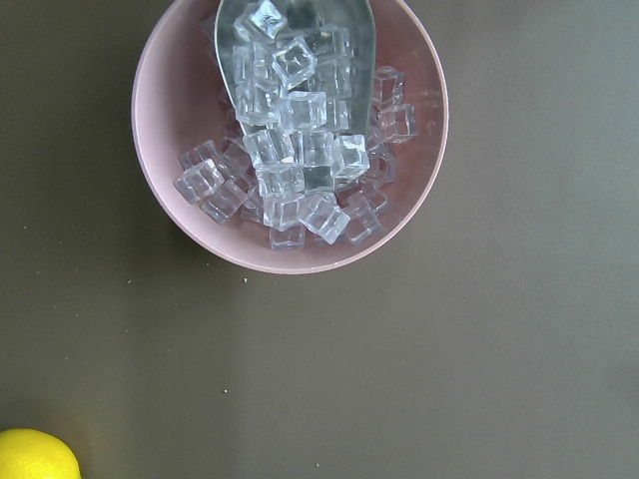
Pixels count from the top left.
- What depth does the camera see point (x=416, y=391) at? No need to be exact.
- roughly 41 centimeters
- From the camera's point of view, is point (x=245, y=146) or point (x=295, y=400) farther away?
- point (x=295, y=400)
- camera to point (x=379, y=439) distance pls
No need to be exact.
- roughly 41 centimeters
- Checking: how far is point (x=196, y=96) from point (x=379, y=439)? No need to be exact.
- roughly 33 centimeters
- Where along the depth axis is point (x=101, y=100), counting from the camera? No need to be exact.
- roughly 38 centimeters
- What's the depth to point (x=88, y=186)? No need to be exact.
- roughly 39 centimeters
